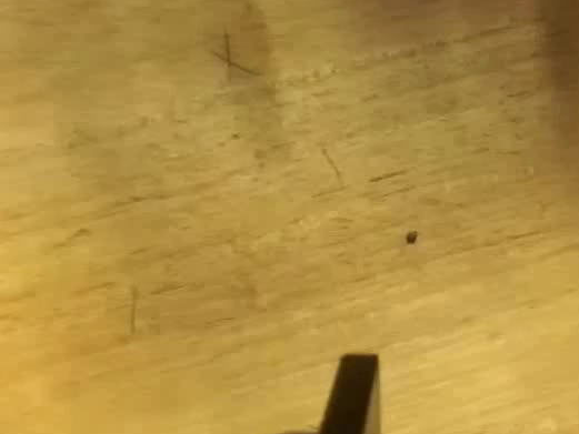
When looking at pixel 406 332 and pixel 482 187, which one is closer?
pixel 482 187

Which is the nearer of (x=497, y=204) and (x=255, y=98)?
(x=255, y=98)

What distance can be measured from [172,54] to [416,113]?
0.235 feet

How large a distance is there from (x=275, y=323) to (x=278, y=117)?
0.240 ft

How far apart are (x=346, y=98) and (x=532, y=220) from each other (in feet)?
0.257

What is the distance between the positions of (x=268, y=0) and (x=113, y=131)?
0.058 m

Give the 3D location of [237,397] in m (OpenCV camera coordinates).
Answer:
(-0.018, 0.064, 0.294)

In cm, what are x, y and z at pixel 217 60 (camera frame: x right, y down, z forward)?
(-1.9, -4.3, 24.0)

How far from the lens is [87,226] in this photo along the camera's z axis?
0.260 m

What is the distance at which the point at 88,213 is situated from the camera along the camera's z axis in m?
0.258

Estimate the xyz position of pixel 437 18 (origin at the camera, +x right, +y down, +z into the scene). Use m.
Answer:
(0.043, -0.058, 0.238)

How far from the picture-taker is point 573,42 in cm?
24.4

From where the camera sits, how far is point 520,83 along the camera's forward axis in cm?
24.9

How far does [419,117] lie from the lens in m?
0.252

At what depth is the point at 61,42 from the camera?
23.6cm

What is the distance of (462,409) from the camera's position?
0.306 metres

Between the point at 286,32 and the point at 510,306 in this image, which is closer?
the point at 286,32

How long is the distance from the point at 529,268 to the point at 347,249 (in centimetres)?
6.6

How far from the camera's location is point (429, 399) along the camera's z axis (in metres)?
0.302

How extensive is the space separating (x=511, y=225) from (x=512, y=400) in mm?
79

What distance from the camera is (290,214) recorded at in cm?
26.3

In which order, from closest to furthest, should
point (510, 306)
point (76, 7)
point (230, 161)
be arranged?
point (76, 7) → point (230, 161) → point (510, 306)

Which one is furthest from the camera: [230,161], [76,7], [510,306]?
[510,306]
